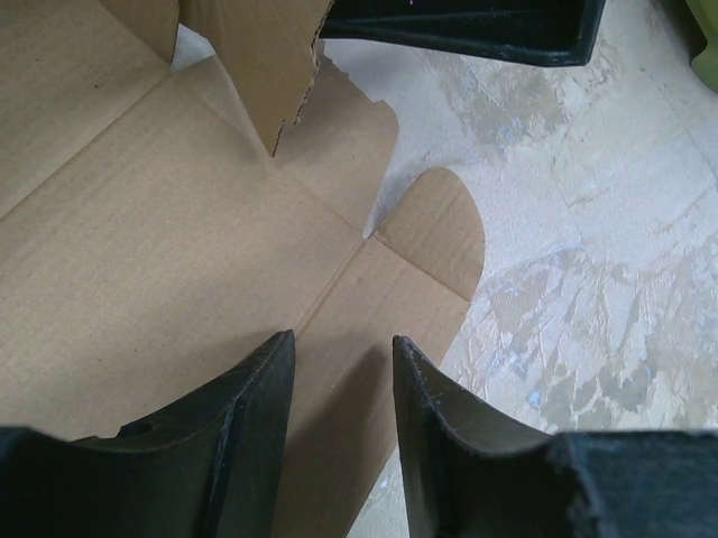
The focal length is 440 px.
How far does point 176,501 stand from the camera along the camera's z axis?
0.055 m

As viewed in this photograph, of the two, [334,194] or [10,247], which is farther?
[334,194]

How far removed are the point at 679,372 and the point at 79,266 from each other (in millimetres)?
291

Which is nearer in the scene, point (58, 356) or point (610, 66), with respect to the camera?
point (58, 356)

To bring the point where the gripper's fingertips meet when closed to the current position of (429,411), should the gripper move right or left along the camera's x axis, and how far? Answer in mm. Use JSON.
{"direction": "right", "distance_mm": 20}

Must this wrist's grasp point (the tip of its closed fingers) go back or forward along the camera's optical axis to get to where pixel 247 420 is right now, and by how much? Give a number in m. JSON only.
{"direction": "back", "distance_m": 0.062}

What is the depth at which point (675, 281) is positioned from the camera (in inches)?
9.99

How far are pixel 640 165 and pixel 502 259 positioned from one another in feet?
0.425

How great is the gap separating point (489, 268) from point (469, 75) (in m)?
0.095

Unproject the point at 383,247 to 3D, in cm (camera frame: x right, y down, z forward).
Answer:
(0.7, -1.0, 17.3)

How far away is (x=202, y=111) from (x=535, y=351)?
17.1 cm

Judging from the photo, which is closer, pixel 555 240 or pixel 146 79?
pixel 146 79

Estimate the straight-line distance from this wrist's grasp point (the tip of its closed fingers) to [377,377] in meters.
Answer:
0.024

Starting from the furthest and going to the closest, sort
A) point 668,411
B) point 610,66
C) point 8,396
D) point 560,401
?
1. point 610,66
2. point 668,411
3. point 560,401
4. point 8,396

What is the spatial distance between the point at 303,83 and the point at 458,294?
0.108 m

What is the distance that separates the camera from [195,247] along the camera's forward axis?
0.475 feet

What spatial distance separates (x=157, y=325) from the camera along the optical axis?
13.7 cm

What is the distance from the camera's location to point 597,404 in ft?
0.695

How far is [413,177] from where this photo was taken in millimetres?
187

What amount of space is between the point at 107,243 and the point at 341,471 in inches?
4.24

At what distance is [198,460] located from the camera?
0.061 m

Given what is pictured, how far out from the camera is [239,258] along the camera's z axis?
15.0 cm

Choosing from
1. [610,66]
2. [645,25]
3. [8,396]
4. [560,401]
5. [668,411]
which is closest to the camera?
[8,396]

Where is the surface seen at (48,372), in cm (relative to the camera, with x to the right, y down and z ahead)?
(-9.1, 2.9, 12.3)

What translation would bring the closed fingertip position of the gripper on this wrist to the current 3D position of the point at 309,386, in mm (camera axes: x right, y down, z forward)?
(-12, 15, 4)

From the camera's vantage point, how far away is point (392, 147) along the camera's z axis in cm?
18.4

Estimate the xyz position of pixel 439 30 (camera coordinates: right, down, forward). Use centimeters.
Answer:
(1.6, -5.5, 9.8)
